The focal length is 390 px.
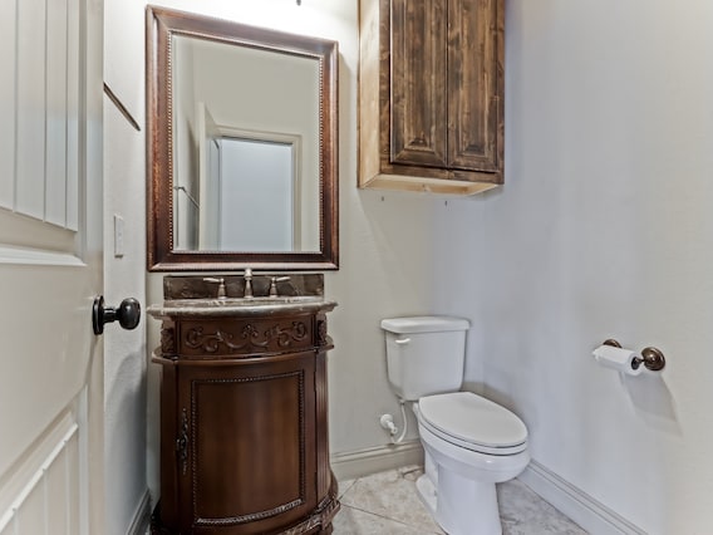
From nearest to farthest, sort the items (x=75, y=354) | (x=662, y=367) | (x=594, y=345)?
(x=75, y=354)
(x=662, y=367)
(x=594, y=345)

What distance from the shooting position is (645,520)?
4.22 ft

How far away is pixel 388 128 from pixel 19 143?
1.47 meters

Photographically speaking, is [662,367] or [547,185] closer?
[662,367]

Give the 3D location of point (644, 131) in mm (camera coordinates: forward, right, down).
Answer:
(1304, 992, -469)

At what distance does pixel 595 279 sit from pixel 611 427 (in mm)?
553

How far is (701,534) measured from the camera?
1.14 m

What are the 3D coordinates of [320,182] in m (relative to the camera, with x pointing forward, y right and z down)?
(1.91, -0.17, -0.41)

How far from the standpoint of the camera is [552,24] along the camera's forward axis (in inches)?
66.3

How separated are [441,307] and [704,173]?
1.23 metres

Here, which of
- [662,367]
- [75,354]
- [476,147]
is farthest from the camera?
[476,147]

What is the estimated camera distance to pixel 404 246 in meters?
2.04

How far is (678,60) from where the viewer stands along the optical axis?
1205 mm

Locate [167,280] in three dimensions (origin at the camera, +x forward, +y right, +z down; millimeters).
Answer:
(1702, -797, 56)

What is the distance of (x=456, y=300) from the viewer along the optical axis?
2112mm

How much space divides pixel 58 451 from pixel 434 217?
182 centimetres

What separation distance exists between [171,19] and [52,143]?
154 centimetres

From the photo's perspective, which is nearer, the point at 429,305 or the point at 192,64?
the point at 192,64

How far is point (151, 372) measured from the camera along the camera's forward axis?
1.70 meters

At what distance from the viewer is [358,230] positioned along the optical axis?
197 centimetres

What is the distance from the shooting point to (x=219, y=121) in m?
1.80

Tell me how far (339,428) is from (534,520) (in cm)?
92
